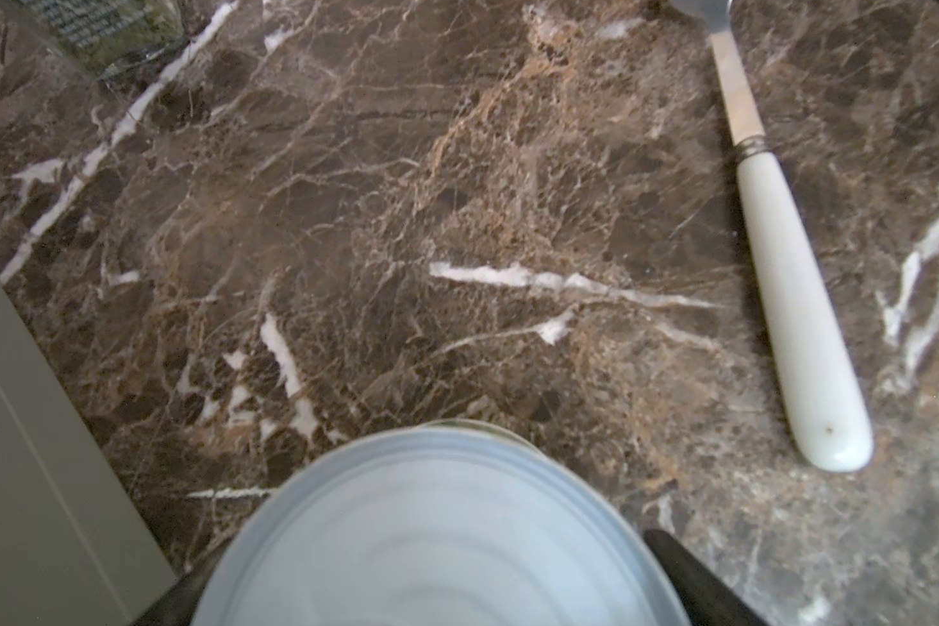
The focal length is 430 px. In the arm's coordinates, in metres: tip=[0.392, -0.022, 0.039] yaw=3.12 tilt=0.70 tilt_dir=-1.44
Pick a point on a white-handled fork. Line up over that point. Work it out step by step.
White-handled fork: pixel (791, 302)
Spot straight below the gripper: (455, 525)
Offset right in the picture ≈ 0.092 m
Offset up in the picture ≈ 0.056 m
Picture right, in the arm's axes = (cos(yaw), sin(yaw)) = (cos(3.12), sin(3.12)) = (-1.000, 0.022)
Picture up, in the arm's axes = (-sin(yaw), cos(yaw)) = (-0.022, -1.000)
Move = offset right × picture right + offset up × picture up = 0.092 × (-1.000, 0.022) + 0.056 × (-0.022, -1.000) = (-0.093, -0.054) m
Target = tip + move = (0.392, -0.022) + (-0.093, -0.054) = (0.299, -0.076) m
Length of the move = √((-0.093)² + (-0.054)²) = 0.108 m
Lined up already (within 0.02 m)? 0.108 ≥ 0.02, so no
